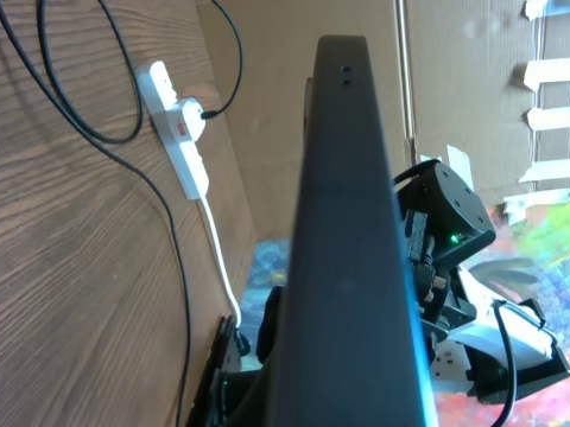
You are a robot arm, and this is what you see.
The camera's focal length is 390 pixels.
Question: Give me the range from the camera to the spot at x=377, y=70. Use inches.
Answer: 34.9 inches

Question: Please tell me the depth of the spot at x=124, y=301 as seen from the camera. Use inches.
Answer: 16.0 inches

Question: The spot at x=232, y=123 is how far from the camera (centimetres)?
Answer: 95.3 centimetres

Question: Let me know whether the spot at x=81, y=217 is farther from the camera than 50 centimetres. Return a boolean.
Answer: false

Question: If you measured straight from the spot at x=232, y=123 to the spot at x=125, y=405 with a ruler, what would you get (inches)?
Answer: 27.7 inches

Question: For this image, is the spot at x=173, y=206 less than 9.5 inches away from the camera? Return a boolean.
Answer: false

